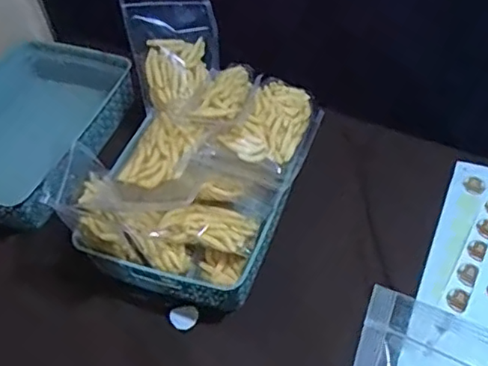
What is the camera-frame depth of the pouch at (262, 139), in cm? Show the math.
Edges: (281, 80), (221, 200)
True span across the view: about 18.1 cm
Apparent span = sqrt((281 - 221)^2 + (200 - 80)^2) = 134 px
Focal length: about 590 px
Depth = focal length * true span / apparent span = 590 * 18.1 / 134 = 79.7 cm
